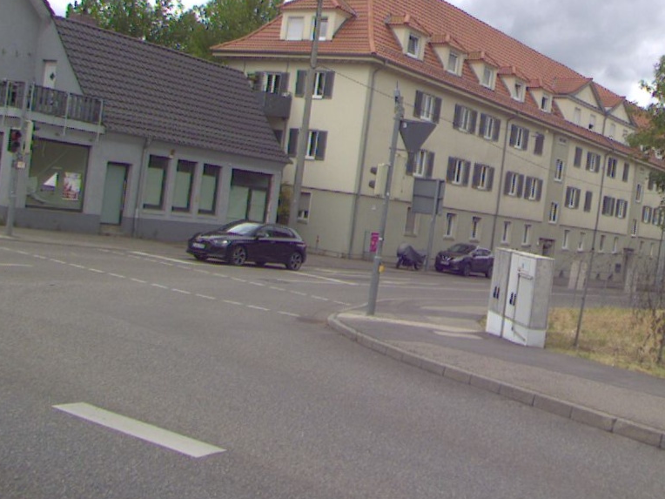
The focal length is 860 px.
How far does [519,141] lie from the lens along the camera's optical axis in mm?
53030

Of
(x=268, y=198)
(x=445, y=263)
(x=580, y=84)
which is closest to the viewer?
(x=268, y=198)

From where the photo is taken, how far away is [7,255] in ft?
66.7

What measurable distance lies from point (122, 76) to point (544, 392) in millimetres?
27596

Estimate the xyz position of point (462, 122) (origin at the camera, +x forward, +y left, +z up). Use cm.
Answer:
(4761, -736, 690)

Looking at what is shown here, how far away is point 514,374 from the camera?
9351 millimetres

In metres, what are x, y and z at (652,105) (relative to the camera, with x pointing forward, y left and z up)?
(35.20, -13.75, 5.95)

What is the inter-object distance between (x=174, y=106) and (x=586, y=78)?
3705 cm

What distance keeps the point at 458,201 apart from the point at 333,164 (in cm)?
950

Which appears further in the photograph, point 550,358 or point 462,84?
point 462,84

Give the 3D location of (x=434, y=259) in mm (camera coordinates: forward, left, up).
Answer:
(47190, -5743, -497)

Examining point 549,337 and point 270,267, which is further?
point 270,267

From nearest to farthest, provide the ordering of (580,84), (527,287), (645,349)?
(645,349) → (527,287) → (580,84)

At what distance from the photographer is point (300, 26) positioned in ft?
145

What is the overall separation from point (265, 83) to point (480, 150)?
12.9 meters

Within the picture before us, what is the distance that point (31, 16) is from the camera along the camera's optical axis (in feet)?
107

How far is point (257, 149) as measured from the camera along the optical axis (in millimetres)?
36213

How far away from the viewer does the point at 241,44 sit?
46.1m

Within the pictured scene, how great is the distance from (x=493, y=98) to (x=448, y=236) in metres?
8.12

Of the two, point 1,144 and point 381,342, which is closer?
point 381,342

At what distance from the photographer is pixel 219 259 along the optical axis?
27.3 meters

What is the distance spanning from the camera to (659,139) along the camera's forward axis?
113ft

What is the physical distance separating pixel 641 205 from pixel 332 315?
60058mm
